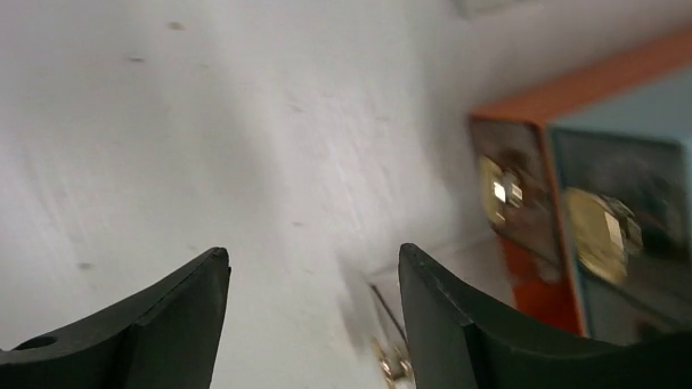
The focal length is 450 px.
Is 'go right' good advice for getting the gripper to the brass knob seen at x=393, y=363, judging by the camera view? Yes.
Ignoring the half of the frame that the part of the teal-topped box seen at x=621, y=152 is in, which half remains to look at, left or right? Left.
